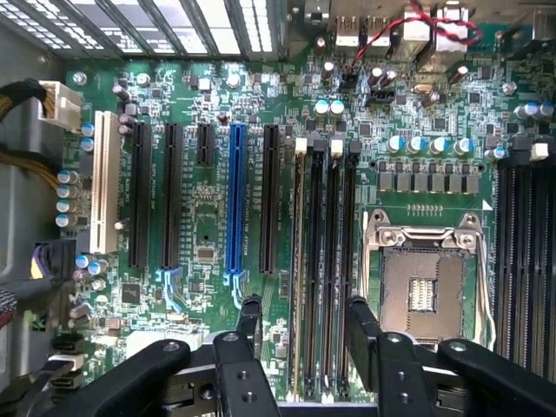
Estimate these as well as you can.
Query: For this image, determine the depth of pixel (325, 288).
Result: 0.211 meters
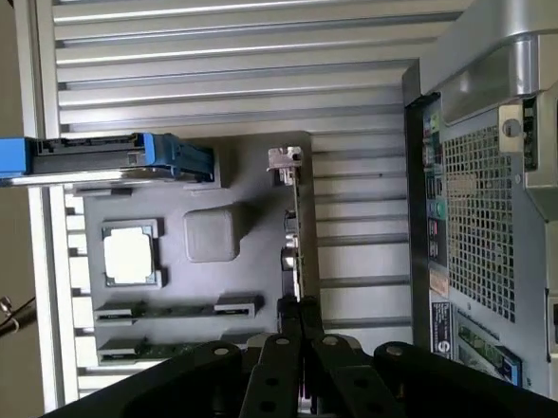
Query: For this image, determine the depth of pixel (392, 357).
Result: 0.101 meters
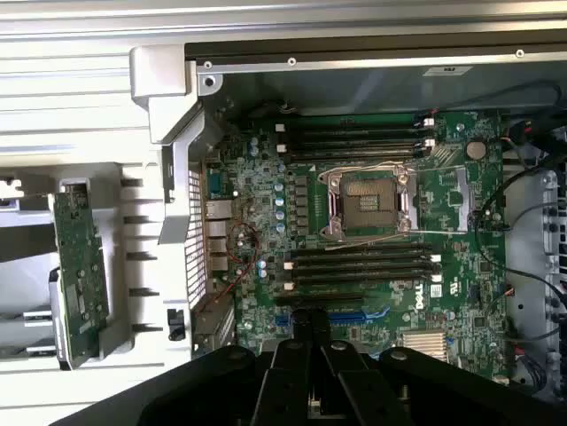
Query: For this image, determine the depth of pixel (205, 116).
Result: 0.229 meters
